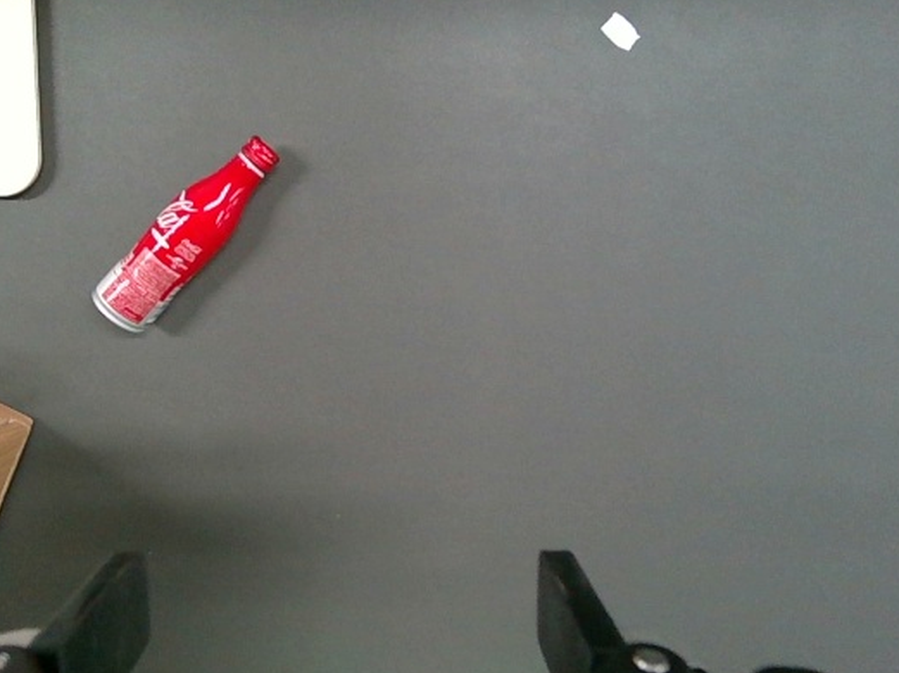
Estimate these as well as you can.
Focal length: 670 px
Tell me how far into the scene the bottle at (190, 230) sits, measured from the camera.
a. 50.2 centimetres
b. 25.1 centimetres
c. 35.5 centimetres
a. 50.2 centimetres

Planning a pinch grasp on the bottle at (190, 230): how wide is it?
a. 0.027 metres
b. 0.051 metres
b. 0.051 metres

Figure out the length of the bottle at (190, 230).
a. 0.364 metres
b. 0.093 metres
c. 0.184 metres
c. 0.184 metres

